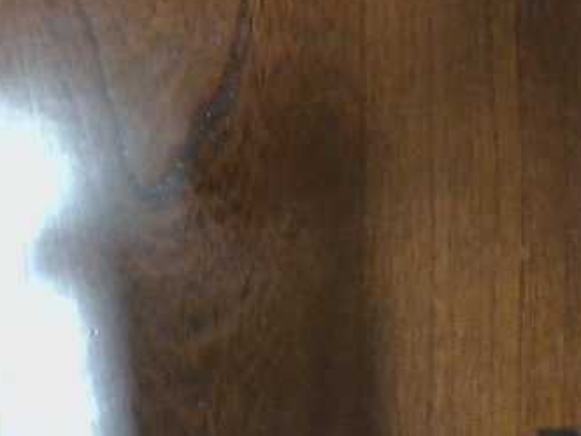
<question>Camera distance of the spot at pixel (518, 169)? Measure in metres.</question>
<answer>0.275 metres or so.</answer>
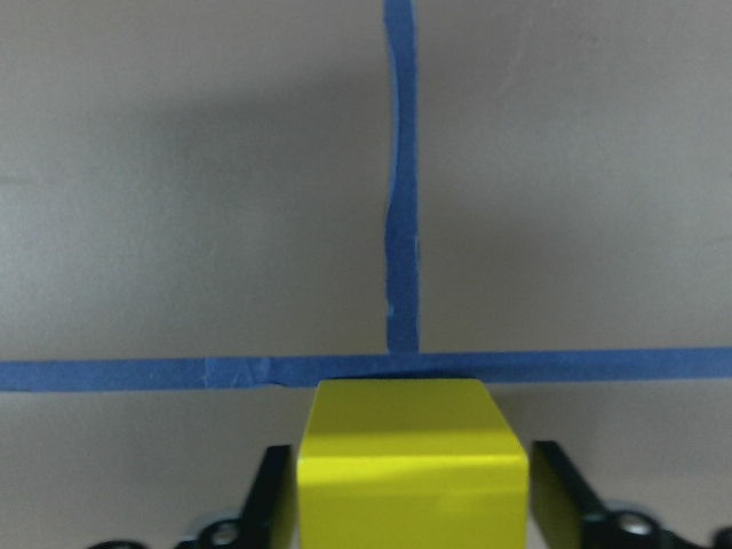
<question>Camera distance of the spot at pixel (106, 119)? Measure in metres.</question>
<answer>0.154 metres or so.</answer>
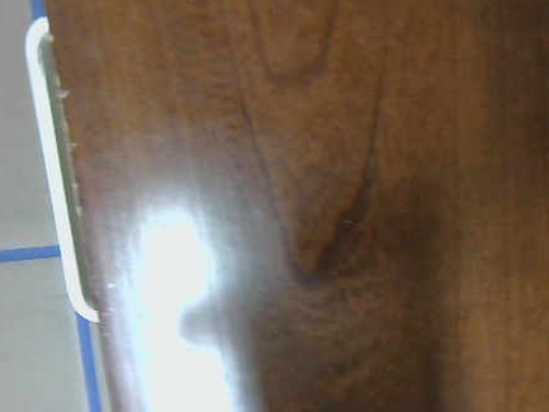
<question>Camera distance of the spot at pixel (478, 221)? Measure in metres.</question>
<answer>0.264 metres or so.</answer>
